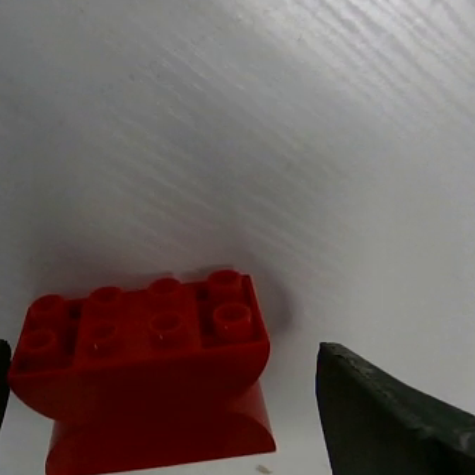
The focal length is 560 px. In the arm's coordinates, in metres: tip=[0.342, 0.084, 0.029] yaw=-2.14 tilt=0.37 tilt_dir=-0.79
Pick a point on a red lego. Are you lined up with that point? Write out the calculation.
Red lego: pixel (150, 372)
Where the gripper would land: (160, 354)
Gap right in the picture ≈ -0.003 m
Gap up in the picture ≈ 0.006 m (measured in the arm's xy plane; from this camera angle, the point appears below the landing spot)
Picture right, in the arm's axes = (cos(yaw), sin(yaw)) = (cos(-2.14), sin(-2.14)) = (-0.539, -0.842)
Picture up, in the arm's axes = (-sin(yaw), cos(yaw)) = (0.842, -0.539)
Move = gap right * picture right + gap up * picture up = -0.003 * (-0.539, -0.842) + 0.006 * (0.842, -0.539) = (0.007, -0.001) m
Target = tip + move = (0.342, 0.084) + (0.007, -0.001) = (0.349, 0.083) m
Distance to move = sqrt(0.007^2 + (-0.001)^2) = 0.007 m
Lined up (within 0.02 m)? 0.007 < 0.02, so yes
